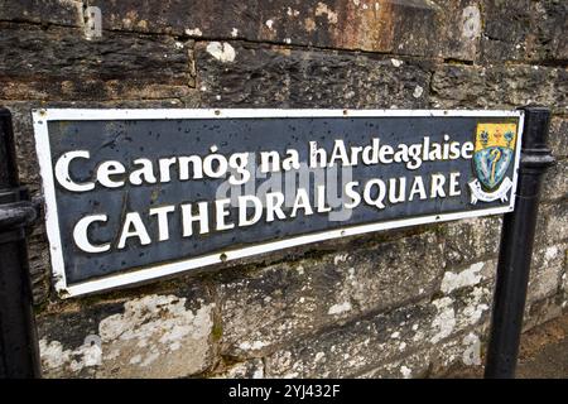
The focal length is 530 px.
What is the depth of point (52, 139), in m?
0.841
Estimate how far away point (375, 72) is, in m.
1.269
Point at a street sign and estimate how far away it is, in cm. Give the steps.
Pixel: (256, 181)
Opposite edges: (48, 203), (518, 158)
Size in pixels = sqrt((518 - 48)^2 + (203 - 158)^2) = 472 px
True size ≈ 88.0 cm
Depth = focal length * true size / size in pixels = 530 * 88.0 / 472 = 98.8 cm
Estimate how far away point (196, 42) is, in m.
1.048
